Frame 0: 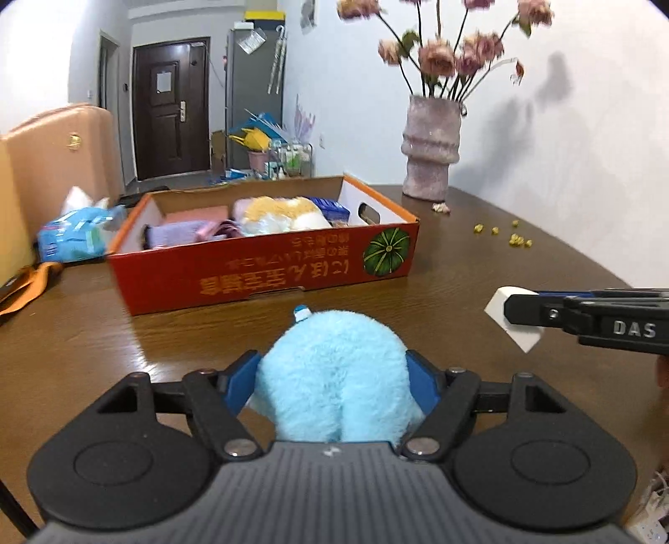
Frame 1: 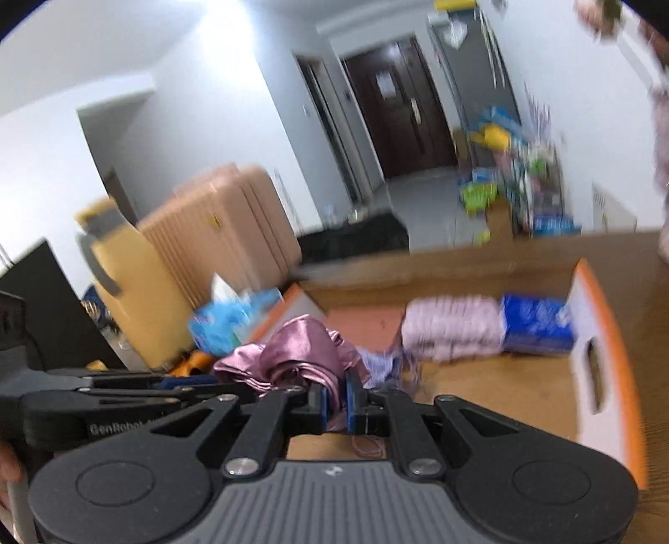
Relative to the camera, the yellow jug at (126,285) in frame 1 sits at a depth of 42cm.
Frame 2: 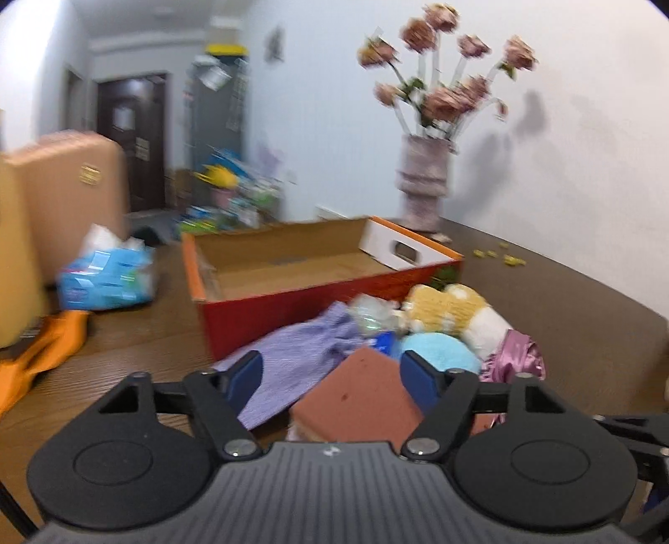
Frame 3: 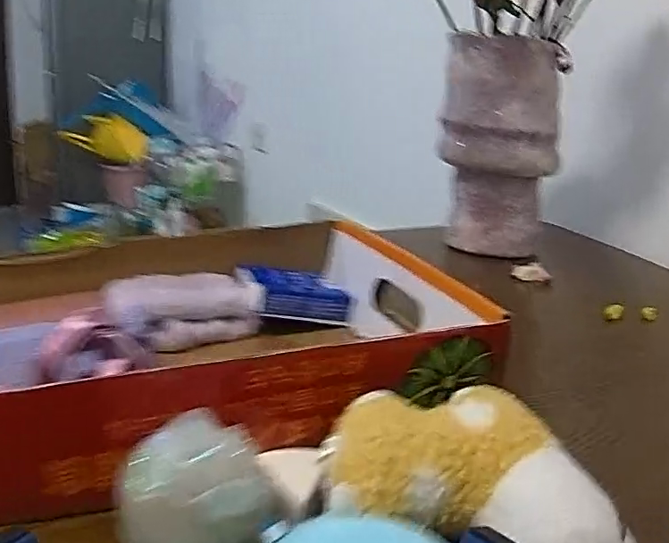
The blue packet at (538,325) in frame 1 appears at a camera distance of 24cm.
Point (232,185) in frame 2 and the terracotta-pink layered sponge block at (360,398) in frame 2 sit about 248cm from each other.
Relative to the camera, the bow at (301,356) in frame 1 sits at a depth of 13cm.
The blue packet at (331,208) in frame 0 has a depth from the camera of 48cm.
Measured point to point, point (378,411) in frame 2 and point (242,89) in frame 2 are 319cm apart.
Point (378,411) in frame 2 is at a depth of 16cm.
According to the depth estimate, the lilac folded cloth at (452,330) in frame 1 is 28cm from the camera.
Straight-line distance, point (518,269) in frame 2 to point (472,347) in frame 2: 37cm.
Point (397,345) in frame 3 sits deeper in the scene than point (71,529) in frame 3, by 5cm.
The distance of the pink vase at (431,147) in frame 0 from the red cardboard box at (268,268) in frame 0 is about 49cm.
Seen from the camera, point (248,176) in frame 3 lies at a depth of 212cm.
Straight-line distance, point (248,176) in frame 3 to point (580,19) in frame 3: 144cm.
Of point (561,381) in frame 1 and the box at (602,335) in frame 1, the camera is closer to the box at (602,335) in frame 1.
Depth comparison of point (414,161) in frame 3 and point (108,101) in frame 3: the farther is point (108,101) in frame 3.
